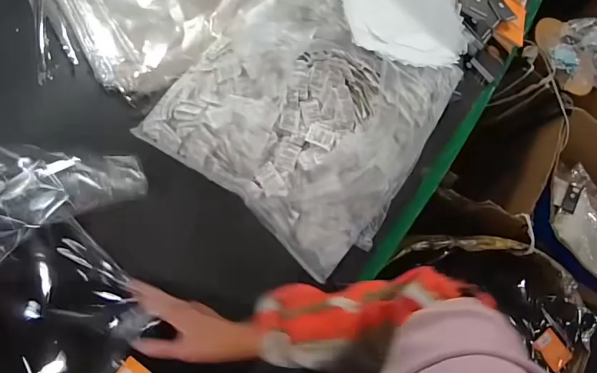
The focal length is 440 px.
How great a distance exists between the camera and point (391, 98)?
59.7 cm

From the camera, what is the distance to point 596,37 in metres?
1.110

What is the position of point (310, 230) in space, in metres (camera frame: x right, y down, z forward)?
(0.016, 0.061, 0.603)

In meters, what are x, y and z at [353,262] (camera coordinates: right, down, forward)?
(0.079, 0.111, 0.631)

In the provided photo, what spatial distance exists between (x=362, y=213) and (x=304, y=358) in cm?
25.1

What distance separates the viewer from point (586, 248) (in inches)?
43.54

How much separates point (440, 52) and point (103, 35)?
0.534m

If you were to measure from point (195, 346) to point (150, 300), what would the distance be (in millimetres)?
78

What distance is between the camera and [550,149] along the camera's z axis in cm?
110.4

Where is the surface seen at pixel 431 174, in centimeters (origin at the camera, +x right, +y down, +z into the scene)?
(21.8, -1.6, 70.6)

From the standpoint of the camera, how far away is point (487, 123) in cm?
133.7

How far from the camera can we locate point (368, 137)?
0.603m

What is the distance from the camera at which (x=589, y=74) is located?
117.6cm

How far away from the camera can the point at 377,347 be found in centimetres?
39.4

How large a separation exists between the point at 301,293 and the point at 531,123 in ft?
3.365

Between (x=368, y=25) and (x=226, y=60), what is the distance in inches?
9.22

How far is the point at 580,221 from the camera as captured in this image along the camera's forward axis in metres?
1.095

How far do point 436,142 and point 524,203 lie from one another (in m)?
0.508
